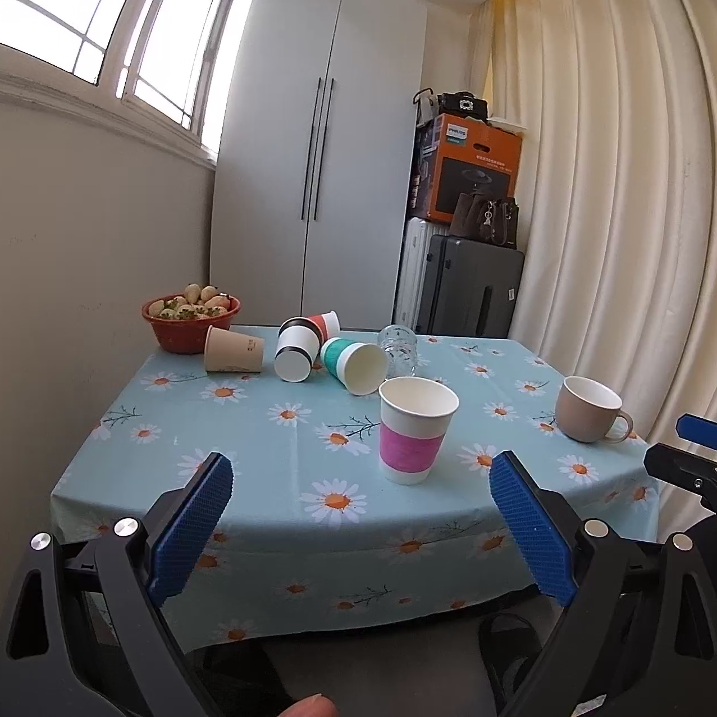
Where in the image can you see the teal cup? 355,365
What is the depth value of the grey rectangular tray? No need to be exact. not visible
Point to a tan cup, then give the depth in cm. 233,350, 48 cm
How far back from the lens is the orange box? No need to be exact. 138 cm
